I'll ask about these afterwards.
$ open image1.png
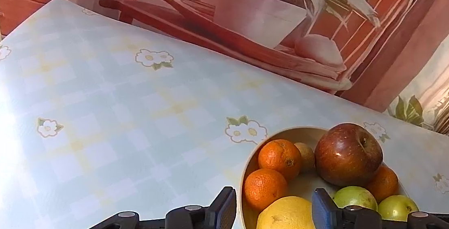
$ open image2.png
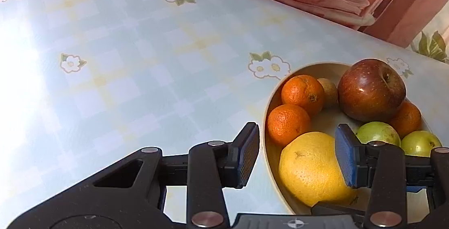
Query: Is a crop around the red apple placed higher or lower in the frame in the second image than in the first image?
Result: Higher
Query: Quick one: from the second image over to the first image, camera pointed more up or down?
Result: Up
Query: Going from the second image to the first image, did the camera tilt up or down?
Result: Up
